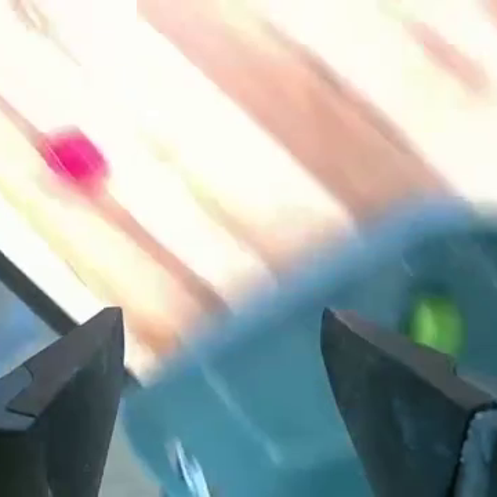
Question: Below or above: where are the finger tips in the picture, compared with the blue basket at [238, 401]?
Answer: In the picture, the finger tips are above the blue basket at [238, 401].

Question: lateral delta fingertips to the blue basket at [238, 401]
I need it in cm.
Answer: 2.1 cm right to line up with the blue basket at [238, 401].

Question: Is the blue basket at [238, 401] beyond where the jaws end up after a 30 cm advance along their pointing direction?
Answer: no

